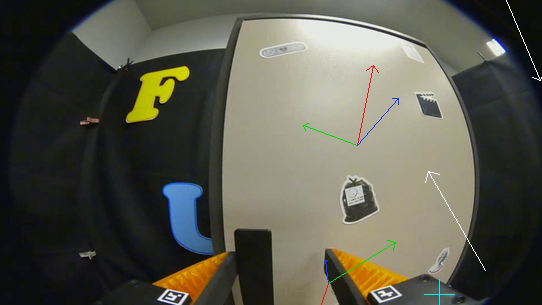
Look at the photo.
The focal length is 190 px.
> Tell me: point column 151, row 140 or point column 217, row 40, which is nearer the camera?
When point column 151, row 140 and point column 217, row 40 are compared by distance to the camera, the closer is point column 151, row 140.
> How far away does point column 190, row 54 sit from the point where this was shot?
The range from the camera to point column 190, row 54 is 71.2 centimetres.
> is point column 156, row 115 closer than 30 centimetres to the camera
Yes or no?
No
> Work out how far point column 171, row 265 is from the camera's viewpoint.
The distance between the lens and point column 171, row 265 is 48.0 centimetres.
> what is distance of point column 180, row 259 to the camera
The distance between the lens and point column 180, row 259 is 49.2 centimetres.
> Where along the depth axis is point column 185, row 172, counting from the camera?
Along the camera's viewing axis, point column 185, row 172 is 57.9 centimetres out.
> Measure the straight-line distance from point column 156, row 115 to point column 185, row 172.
Straight-line distance, point column 156, row 115 to point column 185, row 172: 29.6 centimetres.
